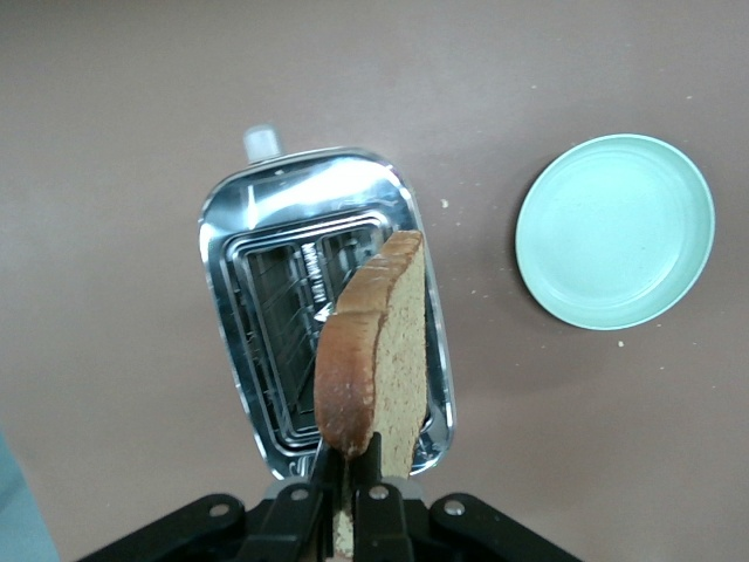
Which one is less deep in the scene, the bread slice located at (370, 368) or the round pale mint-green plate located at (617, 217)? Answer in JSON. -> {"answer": "bread slice"}
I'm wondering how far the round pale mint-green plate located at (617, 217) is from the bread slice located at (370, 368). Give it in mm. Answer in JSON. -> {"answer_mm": 423}
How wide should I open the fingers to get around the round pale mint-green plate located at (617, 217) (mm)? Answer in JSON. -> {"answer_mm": 198}
